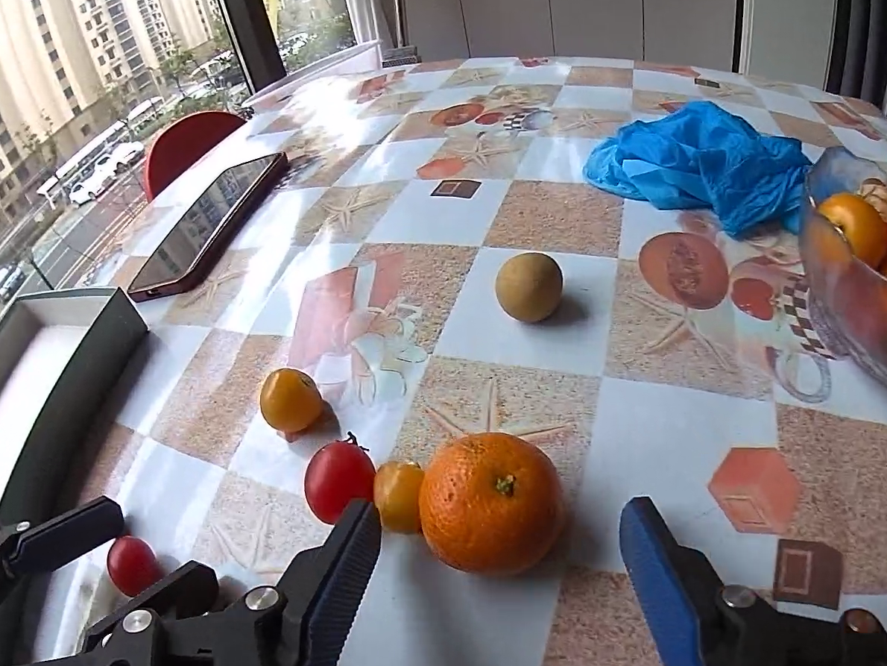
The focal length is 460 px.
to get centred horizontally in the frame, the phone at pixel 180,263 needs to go right.
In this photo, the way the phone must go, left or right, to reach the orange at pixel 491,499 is right.
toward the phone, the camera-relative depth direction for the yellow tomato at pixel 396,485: farther
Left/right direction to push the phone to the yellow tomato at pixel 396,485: right.
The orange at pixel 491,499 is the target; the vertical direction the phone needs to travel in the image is down.
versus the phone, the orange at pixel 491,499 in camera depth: closer
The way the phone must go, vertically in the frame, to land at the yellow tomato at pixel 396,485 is down.
